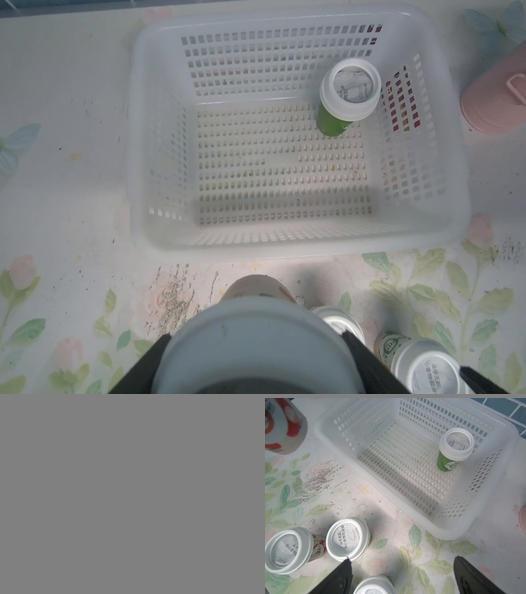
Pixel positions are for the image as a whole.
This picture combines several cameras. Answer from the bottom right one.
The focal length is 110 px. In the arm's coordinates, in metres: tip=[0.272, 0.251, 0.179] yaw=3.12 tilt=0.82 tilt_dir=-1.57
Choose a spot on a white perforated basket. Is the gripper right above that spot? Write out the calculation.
White perforated basket: at (507, 454)
Spot straight below the gripper: (402, 550)
Gap right in the picture ≈ 0.188 m
Gap up in the picture ≈ 0.156 m
Picture right, in the arm's axes = (cos(yaw), sin(yaw)) = (cos(3.12), sin(3.12)) = (-1.000, 0.022)
Picture up, in the arm's axes = (-sin(yaw), cos(yaw)) = (-0.022, -1.000)
Move = gap right × picture right + gap up × picture up = 0.188 × (-1.000, 0.022) + 0.156 × (-0.022, -1.000) = (-0.191, -0.152) m
Goal = tip + move = (0.272, 0.251) + (-0.191, -0.152) = (0.081, 0.099) m
Length of the move = √((-0.191)² + (-0.152)²) = 0.244 m
Lined up (within 0.02 m)? 0.244 ≥ 0.02, so no
